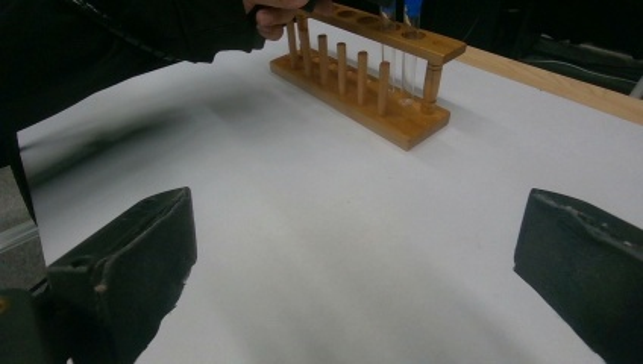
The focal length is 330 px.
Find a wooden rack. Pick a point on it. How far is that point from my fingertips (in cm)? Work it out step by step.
Where the fingertips would meet: pixel (347, 200), depth ≈ 11.2 cm
Wooden rack: pixel (384, 109), depth ≈ 33.3 cm
Forward = object depth - fingertip depth = 33.3 - 11.2 = 22.1 cm
Right of the fingertips ≈ 5.5 cm
Down from the fingertips ≈ -7.9 cm
Distance = sqrt(forward^2 + right^2 + down^2) = sqrt(22.1^2 + 5.5^2 + (-7.9)^2) = 24.1 cm
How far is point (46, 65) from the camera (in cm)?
26.8
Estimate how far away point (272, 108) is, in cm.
38.9
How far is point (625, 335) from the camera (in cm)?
6.3
